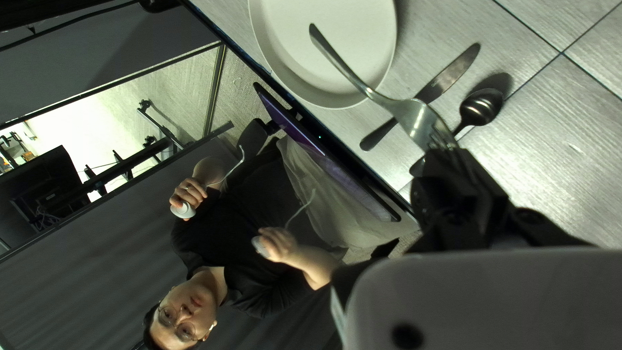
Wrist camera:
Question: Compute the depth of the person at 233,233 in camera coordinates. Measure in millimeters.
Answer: about 1165 mm

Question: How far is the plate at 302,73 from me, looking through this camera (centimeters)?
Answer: about 57.3 cm

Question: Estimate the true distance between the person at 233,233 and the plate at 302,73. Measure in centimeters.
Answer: about 73.3 cm

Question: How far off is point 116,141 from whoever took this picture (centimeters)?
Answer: about 406.0 cm

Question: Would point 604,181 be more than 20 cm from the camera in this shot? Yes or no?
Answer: yes

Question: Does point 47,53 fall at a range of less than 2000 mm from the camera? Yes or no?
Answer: yes

